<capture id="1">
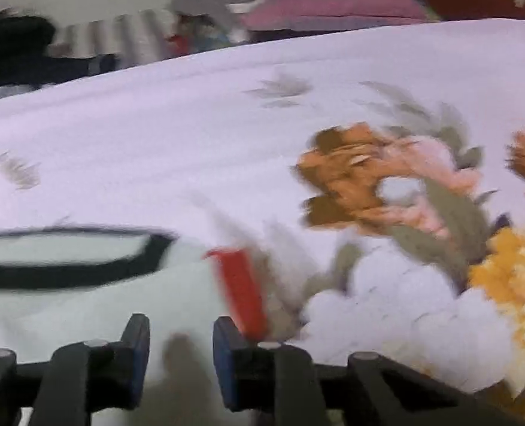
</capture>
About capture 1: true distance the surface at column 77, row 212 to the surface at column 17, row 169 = 8 cm
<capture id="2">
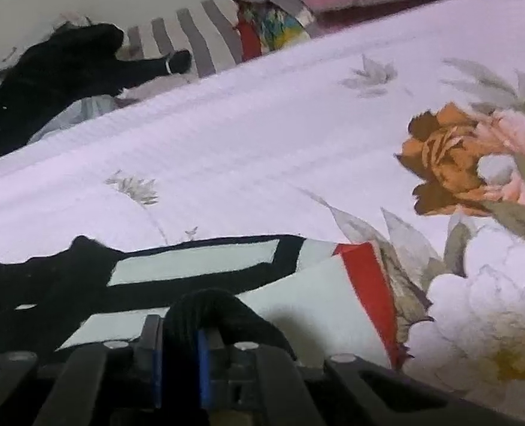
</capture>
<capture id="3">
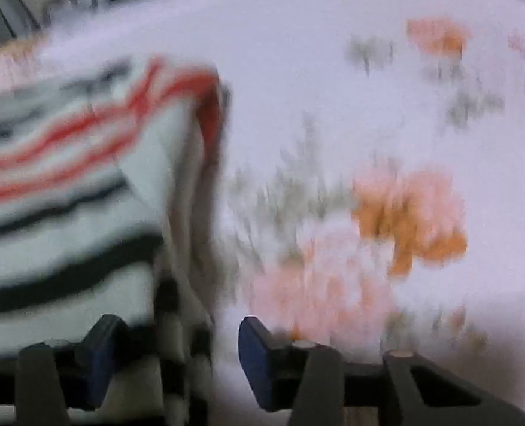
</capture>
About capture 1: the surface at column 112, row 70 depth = 110 cm
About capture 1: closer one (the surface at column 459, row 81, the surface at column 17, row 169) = the surface at column 17, row 169
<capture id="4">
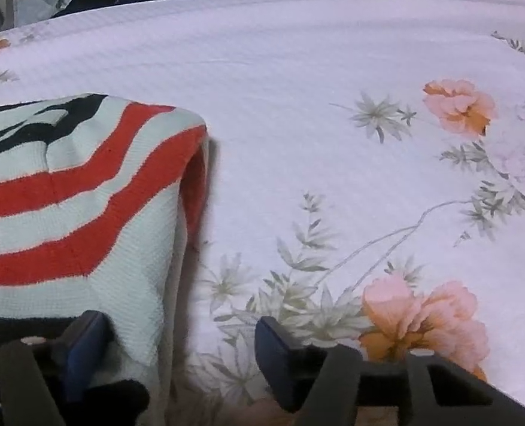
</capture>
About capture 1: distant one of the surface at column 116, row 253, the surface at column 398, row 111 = the surface at column 398, row 111
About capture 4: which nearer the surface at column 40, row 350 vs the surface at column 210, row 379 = the surface at column 40, row 350
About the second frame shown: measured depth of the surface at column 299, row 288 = 23 cm
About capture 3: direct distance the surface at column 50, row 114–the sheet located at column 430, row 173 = 24 cm
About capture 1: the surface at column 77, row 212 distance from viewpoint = 27 cm
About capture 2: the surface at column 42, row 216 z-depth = 35 cm
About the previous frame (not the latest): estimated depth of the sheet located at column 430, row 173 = 22 cm
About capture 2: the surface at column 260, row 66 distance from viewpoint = 44 cm
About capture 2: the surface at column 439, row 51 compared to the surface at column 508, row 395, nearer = the surface at column 508, row 395
